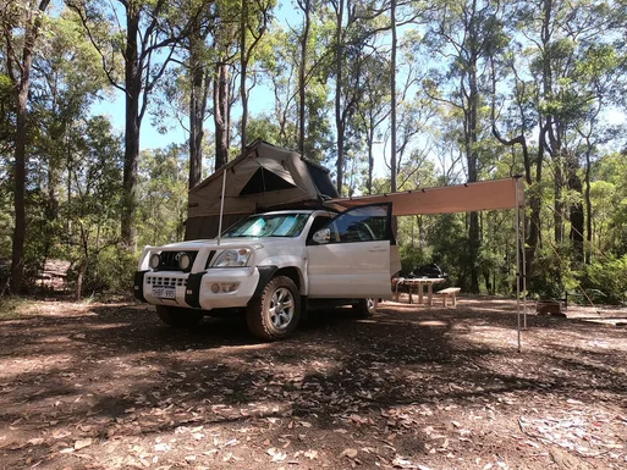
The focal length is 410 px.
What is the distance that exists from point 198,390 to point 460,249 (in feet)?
61.0

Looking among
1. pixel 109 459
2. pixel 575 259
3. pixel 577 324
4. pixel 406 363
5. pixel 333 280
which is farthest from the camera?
pixel 575 259

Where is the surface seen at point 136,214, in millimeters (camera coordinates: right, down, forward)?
(-4474, -522, 10351)

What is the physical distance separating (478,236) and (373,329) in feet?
55.3

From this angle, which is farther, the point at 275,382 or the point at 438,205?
the point at 438,205

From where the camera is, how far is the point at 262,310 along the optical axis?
473cm

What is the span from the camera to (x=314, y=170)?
947 centimetres

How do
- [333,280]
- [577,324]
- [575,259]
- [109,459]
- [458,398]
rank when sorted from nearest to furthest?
[109,459]
[458,398]
[333,280]
[577,324]
[575,259]

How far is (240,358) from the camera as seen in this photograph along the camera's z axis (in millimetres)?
4185

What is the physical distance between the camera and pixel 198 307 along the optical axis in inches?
178

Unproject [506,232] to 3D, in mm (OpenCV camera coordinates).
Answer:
(11506, -137, 25060)

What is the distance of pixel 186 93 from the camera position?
79.1 feet

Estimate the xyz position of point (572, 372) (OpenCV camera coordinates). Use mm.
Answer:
(2591, 1385, 4198)

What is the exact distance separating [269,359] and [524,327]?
4557 millimetres

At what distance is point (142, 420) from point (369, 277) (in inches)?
146

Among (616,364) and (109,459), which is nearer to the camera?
(109,459)

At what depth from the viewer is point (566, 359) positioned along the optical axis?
472 centimetres

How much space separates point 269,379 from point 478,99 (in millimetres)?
24068

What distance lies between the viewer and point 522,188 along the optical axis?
553 cm

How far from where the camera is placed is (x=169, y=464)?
7.08ft

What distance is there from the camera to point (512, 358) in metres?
4.68

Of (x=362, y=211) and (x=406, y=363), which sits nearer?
(x=406, y=363)

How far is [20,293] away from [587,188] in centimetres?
2877
